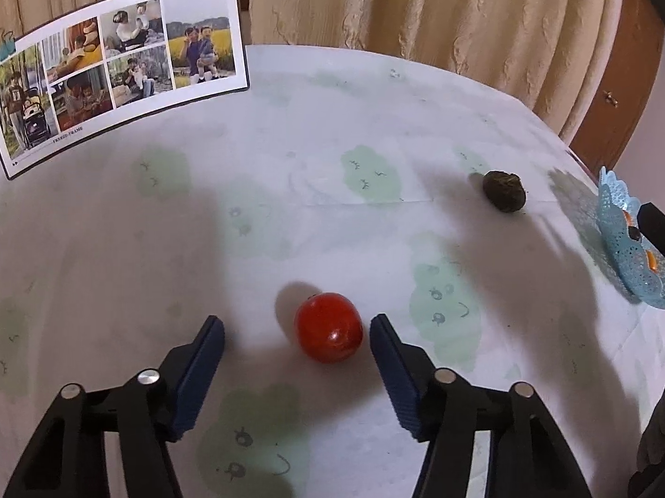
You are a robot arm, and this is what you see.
Q1. Is the red tomato at pixel [327, 327] too wide to grasp if the fingers open to 64 millimetres?
[1] Yes
[2] No
A1. [2] No

Q2. Which way along the image's horizontal axis does the dark brown round fruit at pixel [504, 190] need to go to meet the photo card? Choose left or right.
[1] left
[2] right
A2. [1] left

Q3. Getting the red tomato at pixel [327, 327] to the dark brown round fruit at pixel [504, 190] means moving it which way on screen, right or left?
[1] left
[2] right
A3. [2] right

